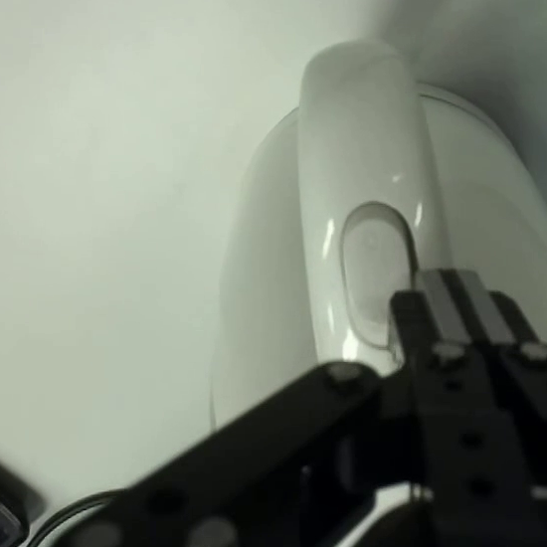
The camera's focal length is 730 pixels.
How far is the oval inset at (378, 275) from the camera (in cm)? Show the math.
Actual size ≈ 1.6 cm
Endpoints: (342, 279), (413, 272)
Size in the image = √((413 - 342)² + (279 - 272)²) = 71 px
Distance = focal length × actual size / size in the image = 730 × 1.6 / 71 = 16.5 cm
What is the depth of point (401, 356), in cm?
15.5
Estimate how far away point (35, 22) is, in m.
0.372
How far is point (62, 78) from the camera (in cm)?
38.3
